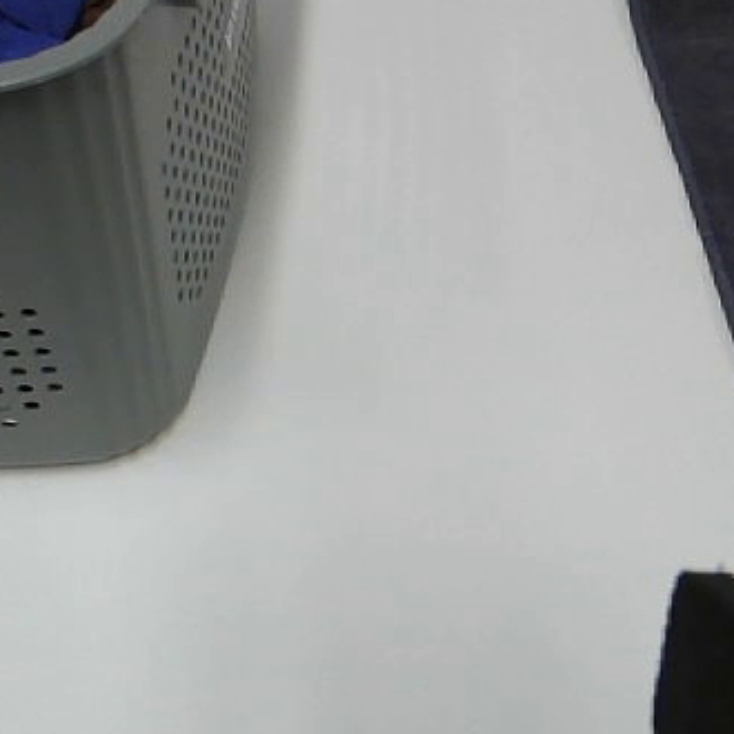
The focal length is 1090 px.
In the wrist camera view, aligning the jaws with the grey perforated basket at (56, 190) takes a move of 6cm to the left and 1cm up.
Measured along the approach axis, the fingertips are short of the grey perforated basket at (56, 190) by 20cm.
